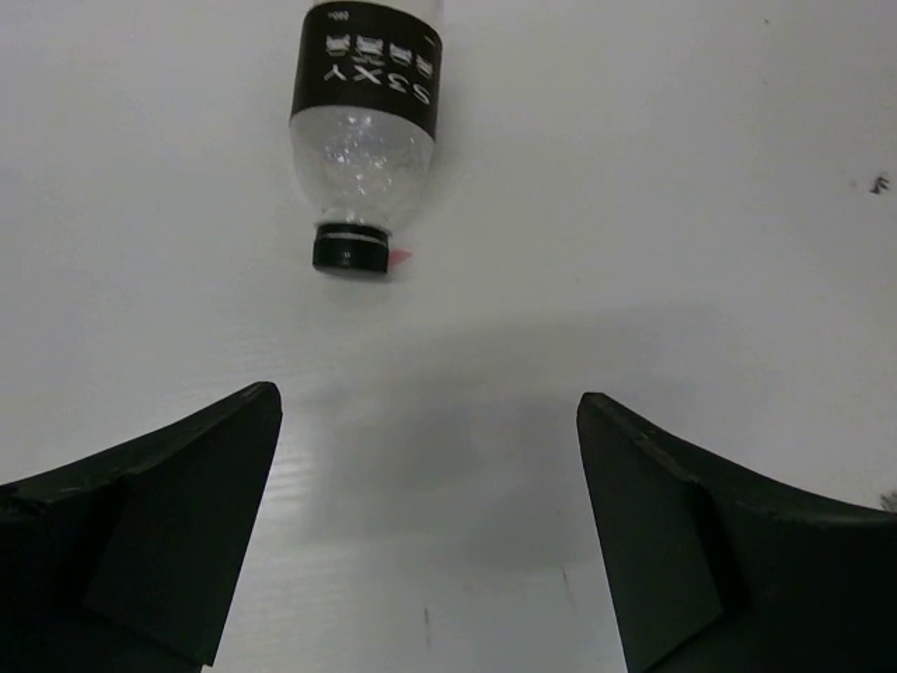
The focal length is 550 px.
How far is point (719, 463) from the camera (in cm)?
9.5
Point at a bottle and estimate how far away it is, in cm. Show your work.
Location: (366, 94)
Opposite edges: (290, 128), (435, 139)
Apparent size = √((435 − 290)² + (139 − 128)²) = 145 px
Physical size ≈ 5.8 cm
Distance = focal length × physical size / apparent size = 550 × 5.8 / 145 = 22.0 cm
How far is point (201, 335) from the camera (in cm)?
24.8
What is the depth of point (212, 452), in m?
0.11
